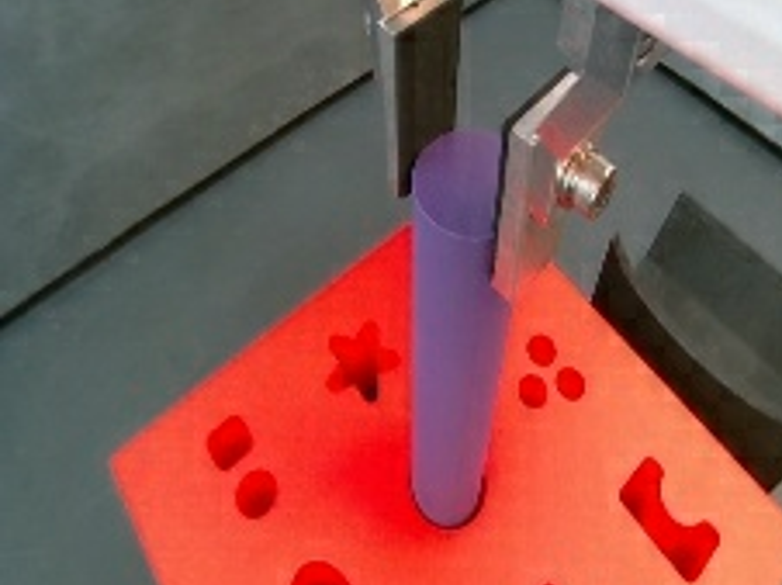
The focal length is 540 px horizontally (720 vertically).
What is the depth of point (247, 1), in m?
0.395
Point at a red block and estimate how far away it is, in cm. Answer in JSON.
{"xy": [617, 569], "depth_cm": 23.0}
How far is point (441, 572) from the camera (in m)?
0.228
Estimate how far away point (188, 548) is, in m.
0.229
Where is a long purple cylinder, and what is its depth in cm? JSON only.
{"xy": [458, 323], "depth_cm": 15.3}
